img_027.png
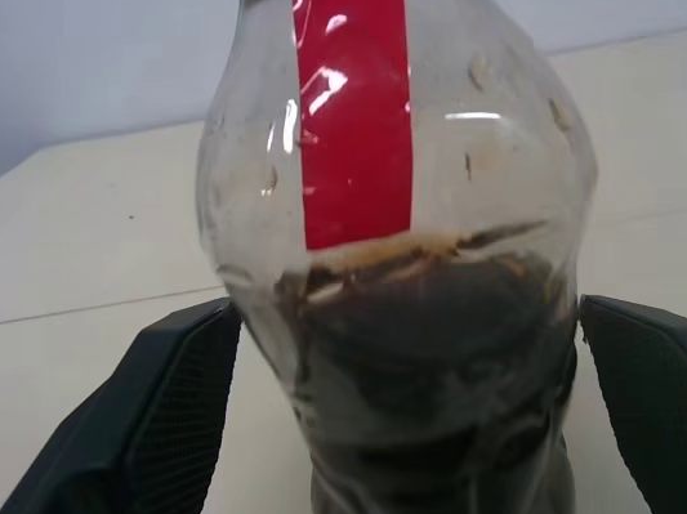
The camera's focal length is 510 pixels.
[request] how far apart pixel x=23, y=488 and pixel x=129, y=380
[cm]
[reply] About 1.6 cm
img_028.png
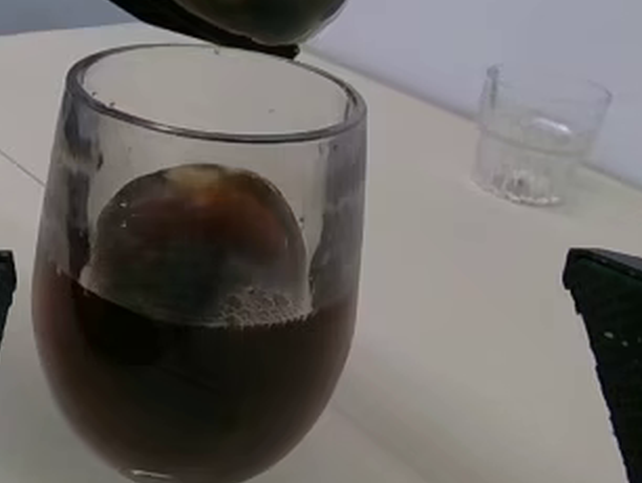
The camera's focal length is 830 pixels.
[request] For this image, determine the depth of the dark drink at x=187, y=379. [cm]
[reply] About 16.0 cm
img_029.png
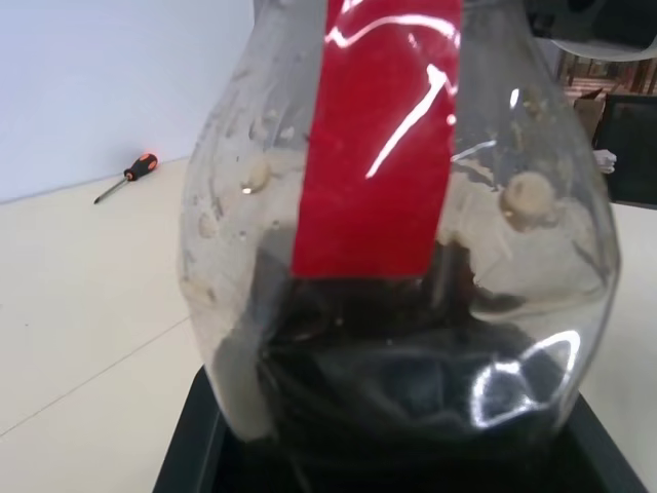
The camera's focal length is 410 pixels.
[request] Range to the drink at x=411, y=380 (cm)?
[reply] About 6.5 cm
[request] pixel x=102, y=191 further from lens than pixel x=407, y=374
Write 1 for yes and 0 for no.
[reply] 1
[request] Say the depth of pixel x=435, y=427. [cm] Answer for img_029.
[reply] About 6.1 cm
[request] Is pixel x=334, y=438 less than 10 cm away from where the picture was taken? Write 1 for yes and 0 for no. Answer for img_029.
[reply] 1
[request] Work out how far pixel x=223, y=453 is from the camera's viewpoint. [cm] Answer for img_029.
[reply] About 6.3 cm
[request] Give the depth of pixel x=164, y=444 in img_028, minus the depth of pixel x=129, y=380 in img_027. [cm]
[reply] 10.0 cm
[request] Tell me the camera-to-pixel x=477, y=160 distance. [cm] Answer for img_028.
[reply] About 64.8 cm
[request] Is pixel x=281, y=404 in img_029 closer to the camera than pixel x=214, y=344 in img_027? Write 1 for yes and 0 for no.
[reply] 1
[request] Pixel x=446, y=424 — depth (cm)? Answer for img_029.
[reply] About 6.1 cm
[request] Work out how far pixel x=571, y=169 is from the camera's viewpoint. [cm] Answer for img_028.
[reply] About 61.5 cm
